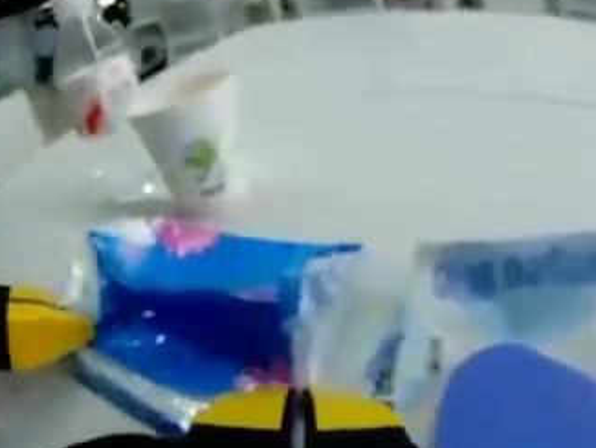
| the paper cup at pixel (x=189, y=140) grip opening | 2.3 in |
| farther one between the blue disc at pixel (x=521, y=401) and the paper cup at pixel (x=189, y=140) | The paper cup |
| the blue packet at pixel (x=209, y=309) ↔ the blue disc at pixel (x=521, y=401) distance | 4.9 in |
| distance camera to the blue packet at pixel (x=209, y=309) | 6.0 in |
